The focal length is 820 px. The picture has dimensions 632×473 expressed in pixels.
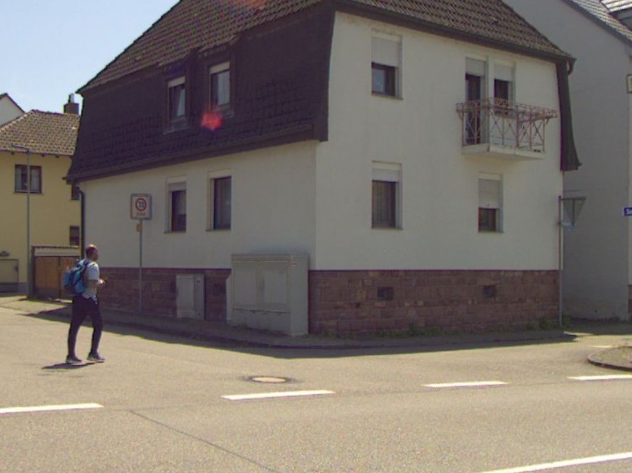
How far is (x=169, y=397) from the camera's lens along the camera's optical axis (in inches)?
334

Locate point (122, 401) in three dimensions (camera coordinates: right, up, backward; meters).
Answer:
(-1.95, -1.60, -8.05)

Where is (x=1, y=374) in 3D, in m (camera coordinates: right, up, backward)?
(-3.93, -1.66, -9.76)

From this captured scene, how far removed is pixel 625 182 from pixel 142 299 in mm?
14562

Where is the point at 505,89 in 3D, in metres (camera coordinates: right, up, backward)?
(4.75, 3.63, -22.31)

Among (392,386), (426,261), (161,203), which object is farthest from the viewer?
(161,203)

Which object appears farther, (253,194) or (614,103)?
(614,103)

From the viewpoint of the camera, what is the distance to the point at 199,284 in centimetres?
2024

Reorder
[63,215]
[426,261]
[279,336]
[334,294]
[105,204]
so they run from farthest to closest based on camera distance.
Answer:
[63,215], [105,204], [426,261], [334,294], [279,336]

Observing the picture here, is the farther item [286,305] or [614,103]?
[614,103]

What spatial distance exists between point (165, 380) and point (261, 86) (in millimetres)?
10022

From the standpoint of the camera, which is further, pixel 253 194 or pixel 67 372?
pixel 253 194

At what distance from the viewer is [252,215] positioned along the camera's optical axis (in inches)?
743

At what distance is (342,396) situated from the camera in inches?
356

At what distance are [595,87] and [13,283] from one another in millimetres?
21797

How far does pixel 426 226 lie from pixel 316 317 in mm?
4008

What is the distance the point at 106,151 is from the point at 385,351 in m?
12.0

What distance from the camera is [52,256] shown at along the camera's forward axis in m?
26.6

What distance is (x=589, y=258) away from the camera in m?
26.5

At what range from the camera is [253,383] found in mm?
9941

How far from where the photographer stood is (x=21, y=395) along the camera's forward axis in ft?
26.8

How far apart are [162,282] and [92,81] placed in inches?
282

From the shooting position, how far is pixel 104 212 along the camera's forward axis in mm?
23822
